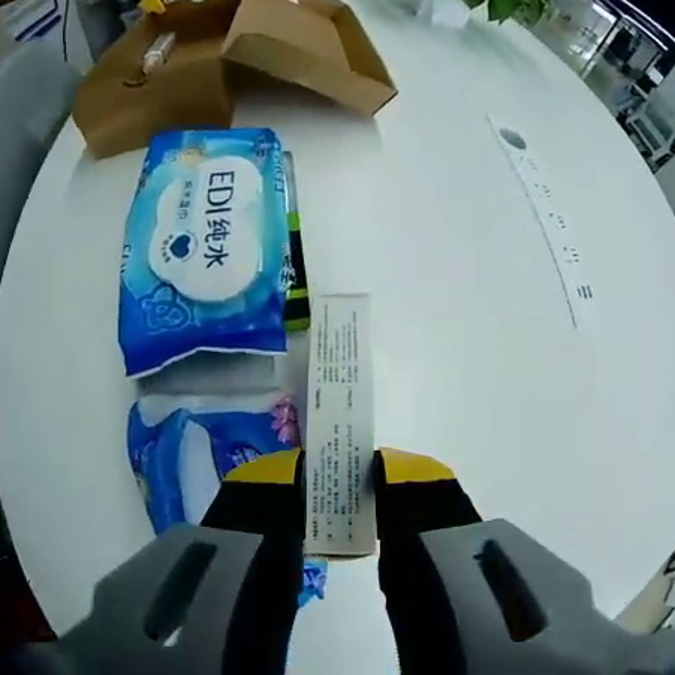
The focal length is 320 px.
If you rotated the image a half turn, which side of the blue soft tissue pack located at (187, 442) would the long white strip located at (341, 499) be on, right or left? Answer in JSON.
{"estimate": "left"}

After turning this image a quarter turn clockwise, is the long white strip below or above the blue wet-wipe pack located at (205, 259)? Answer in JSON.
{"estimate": "below"}

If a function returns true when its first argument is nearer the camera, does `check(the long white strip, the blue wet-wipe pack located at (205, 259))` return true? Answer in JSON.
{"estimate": "yes"}

